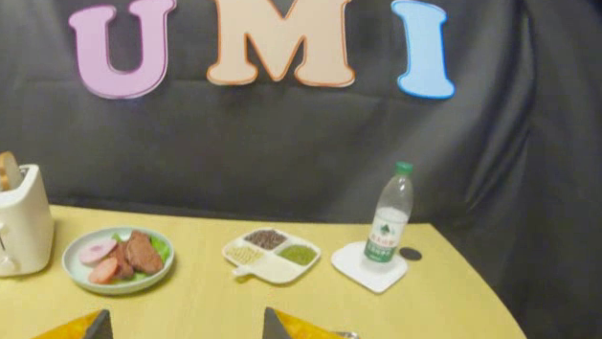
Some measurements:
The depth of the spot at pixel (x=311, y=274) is 53.4 centimeters.
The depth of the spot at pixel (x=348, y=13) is 67.2 centimeters.
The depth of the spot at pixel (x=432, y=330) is 40.8 centimeters.
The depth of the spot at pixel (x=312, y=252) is 58.0 centimeters.
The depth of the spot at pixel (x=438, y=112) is 76.5 centimeters.
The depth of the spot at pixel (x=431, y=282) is 53.4 centimeters.
